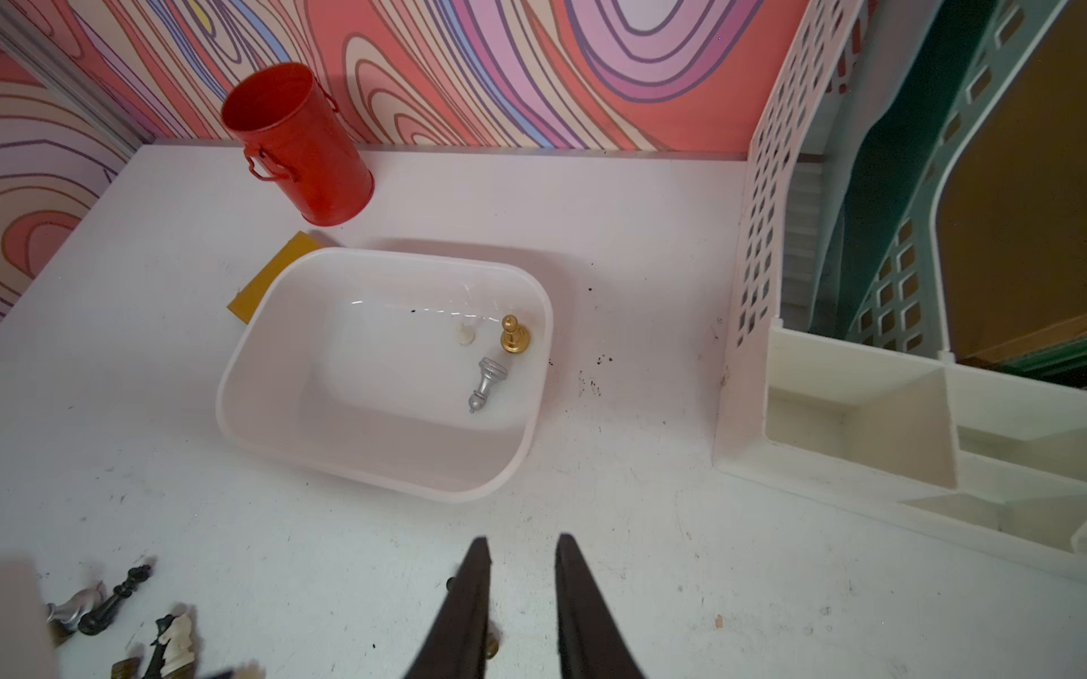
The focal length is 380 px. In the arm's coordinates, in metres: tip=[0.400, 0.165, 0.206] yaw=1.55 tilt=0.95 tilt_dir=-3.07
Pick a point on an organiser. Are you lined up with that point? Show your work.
Organiser: pixel (852, 411)
Spot straight below the gripper: (561, 554)
Error right in the picture ~ 0.207 m
Error up in the picture ~ 0.083 m
Picture right, in the arm's axes = (cos(yaw), sin(yaw)) = (cos(1.55), sin(1.55)) = (0.021, 1.000)
Picture up, in the arm's axes = (-sin(yaw), cos(yaw)) = (-1.000, 0.021)
Move = error right * picture right + error up * picture up = 0.207 * (0.021, 1.000) + 0.083 * (-1.000, 0.021) = (-0.079, 0.209) m
Target = tip + move = (0.400, 0.165) + (-0.079, 0.209) = (0.321, 0.374) m
Length of the move = sqrt((-0.079)**2 + 0.209**2) = 0.223 m
Lined up (within 0.02 m)? 0.223 >= 0.02, so no
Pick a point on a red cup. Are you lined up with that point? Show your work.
Red cup: pixel (298, 146)
Spot straight below the gripper: (561, 554)
Error right in the picture ~ -0.236 m
Error up in the picture ~ 0.323 m
Picture right, in the arm's axes = (cos(yaw), sin(yaw)) = (cos(1.55), sin(1.55)) = (0.021, 1.000)
Picture up, in the arm's axes = (-sin(yaw), cos(yaw)) = (-1.000, 0.021)
Move = error right * picture right + error up * picture up = -0.236 * (0.021, 1.000) + 0.323 * (-1.000, 0.021) = (-0.328, -0.229) m
Target = tip + move = (0.400, 0.165) + (-0.328, -0.229) = (0.072, -0.064) m
Length of the move = sqrt((-0.328)**2 + (-0.229)**2) = 0.400 m
Lined up (within 0.02 m)? 0.400 >= 0.02, so no
